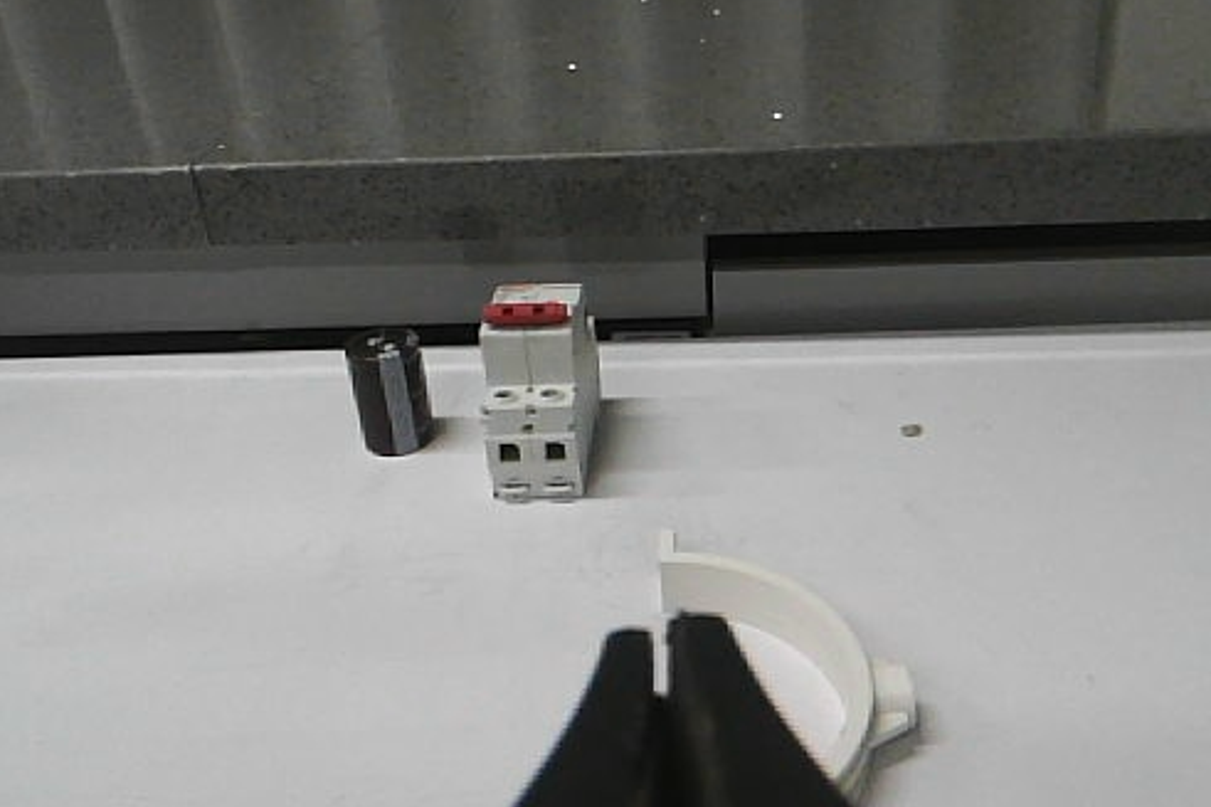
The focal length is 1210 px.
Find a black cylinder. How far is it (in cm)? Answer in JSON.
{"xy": [383, 354], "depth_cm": 48.7}
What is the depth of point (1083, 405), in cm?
51.0
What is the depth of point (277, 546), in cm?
45.4
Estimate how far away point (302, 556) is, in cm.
44.7
